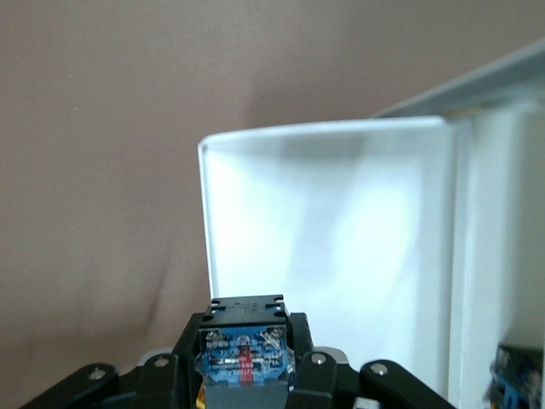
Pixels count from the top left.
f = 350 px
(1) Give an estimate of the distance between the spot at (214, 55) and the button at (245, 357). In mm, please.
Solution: Roughly 274 mm.
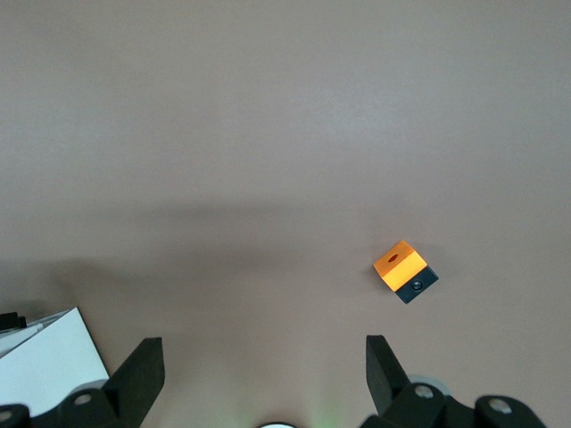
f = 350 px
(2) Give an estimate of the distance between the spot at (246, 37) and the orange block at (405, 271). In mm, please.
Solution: Roughly 475 mm.
